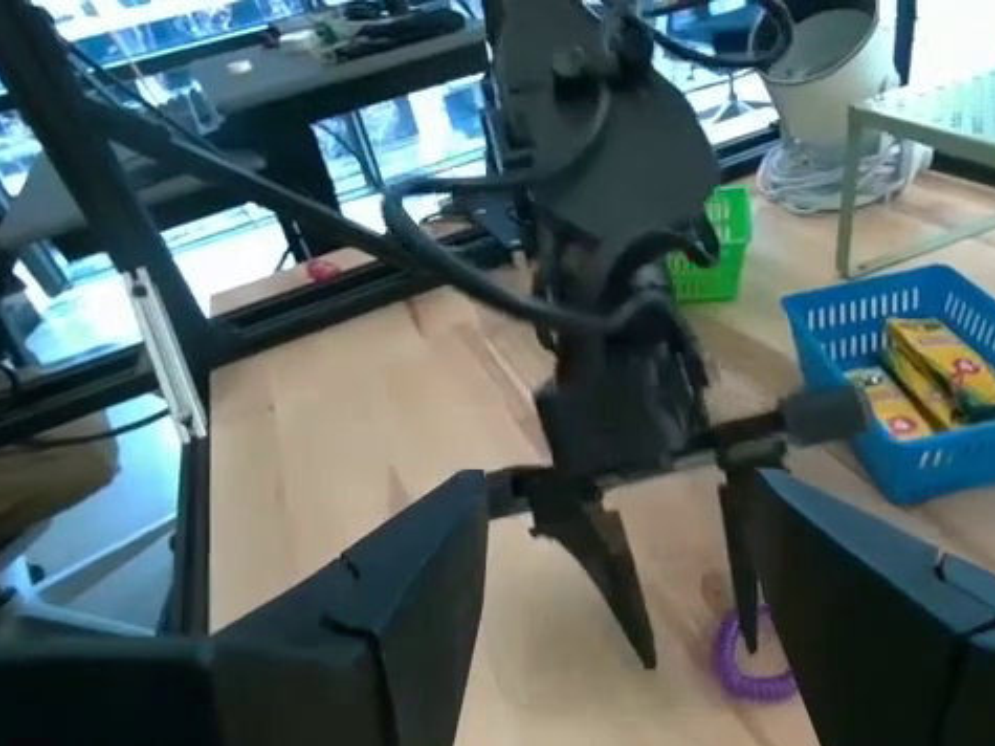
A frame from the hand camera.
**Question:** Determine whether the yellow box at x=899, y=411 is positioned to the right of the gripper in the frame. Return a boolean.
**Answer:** True

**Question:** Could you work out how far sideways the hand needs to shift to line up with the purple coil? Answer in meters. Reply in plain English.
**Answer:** Around 0.07 m to the right.

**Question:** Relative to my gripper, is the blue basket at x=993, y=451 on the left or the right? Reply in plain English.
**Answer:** Right, judging by the image.

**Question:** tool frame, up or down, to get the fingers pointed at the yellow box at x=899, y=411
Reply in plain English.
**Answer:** To aim directly at the yellow box at x=899, y=411, the end effector must shift, in its own frame, down.

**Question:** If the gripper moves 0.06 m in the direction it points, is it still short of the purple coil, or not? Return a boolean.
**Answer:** True

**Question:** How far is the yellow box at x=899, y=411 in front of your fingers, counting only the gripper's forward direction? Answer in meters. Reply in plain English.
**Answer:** Looks like 0.26 m.

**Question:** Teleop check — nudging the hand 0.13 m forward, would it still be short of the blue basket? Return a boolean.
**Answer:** True

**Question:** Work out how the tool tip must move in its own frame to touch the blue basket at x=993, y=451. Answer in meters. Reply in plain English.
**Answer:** Move 0.20 m to the right, 0.10 m down and 0.20 m forward.

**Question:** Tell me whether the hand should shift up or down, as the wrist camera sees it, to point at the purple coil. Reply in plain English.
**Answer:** The gripper should go down.

